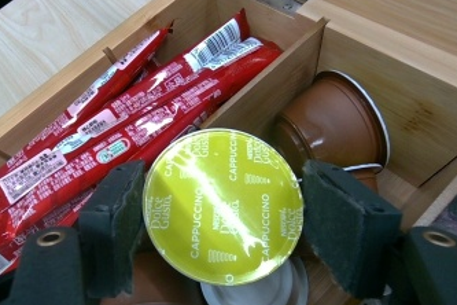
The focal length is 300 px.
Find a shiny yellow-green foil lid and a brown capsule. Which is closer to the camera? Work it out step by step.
Shiny yellow-green foil lid: pixel (224, 204), depth ≈ 8.5 cm
Brown capsule: pixel (332, 122), depth ≈ 12.0 cm
Depths: 8.5 < 12.0
Closer to the camera: shiny yellow-green foil lid
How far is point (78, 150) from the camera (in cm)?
11.5
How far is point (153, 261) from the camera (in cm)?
11.3
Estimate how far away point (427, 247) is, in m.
0.056
